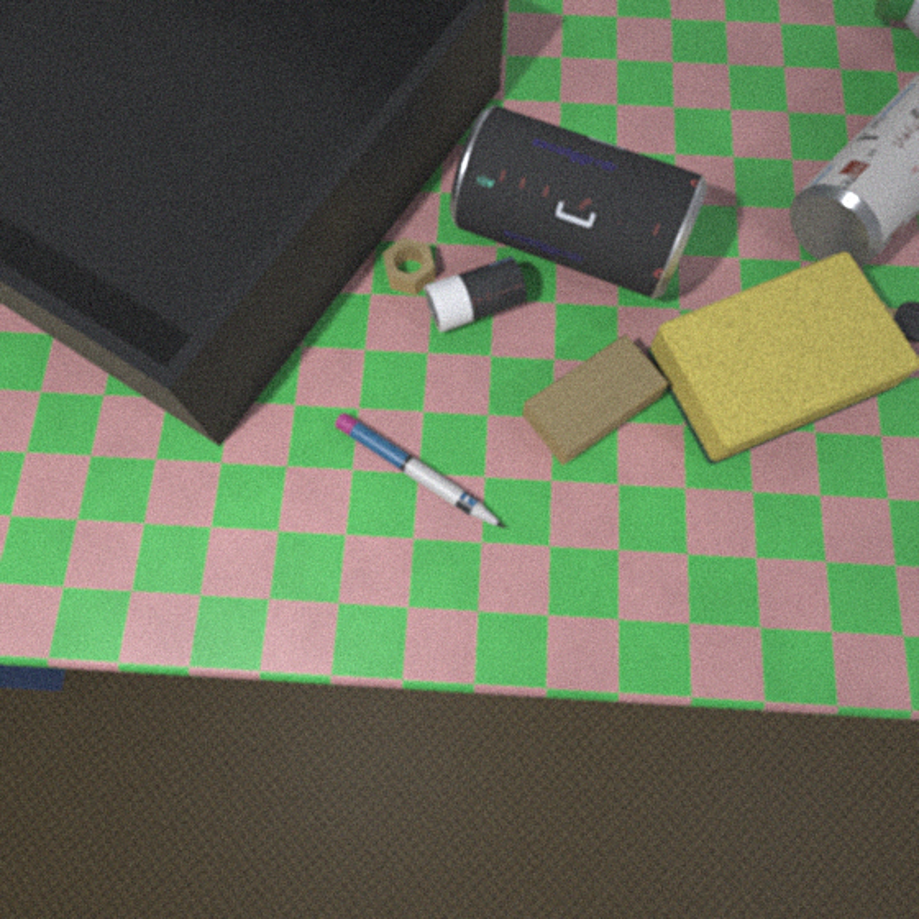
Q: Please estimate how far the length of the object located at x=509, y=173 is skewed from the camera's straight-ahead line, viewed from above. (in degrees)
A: 66°
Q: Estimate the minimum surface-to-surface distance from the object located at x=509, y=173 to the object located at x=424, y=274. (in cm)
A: 1.8 cm
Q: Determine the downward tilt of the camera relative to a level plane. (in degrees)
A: 72°
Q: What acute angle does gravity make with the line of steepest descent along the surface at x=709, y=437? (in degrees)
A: 0°
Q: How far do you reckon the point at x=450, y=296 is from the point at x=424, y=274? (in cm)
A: 2.8 cm
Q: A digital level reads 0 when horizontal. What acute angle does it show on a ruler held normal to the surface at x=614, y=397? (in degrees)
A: 90°
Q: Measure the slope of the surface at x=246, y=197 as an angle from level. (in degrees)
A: 0°
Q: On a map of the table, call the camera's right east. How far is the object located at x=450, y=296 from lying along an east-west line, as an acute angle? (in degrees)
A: 21°
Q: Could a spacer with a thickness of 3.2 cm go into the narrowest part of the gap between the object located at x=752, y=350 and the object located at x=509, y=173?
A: No
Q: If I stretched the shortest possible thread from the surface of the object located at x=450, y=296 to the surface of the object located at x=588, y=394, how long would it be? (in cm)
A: 4.9 cm
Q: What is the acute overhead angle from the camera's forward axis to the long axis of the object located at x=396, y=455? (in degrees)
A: 55°
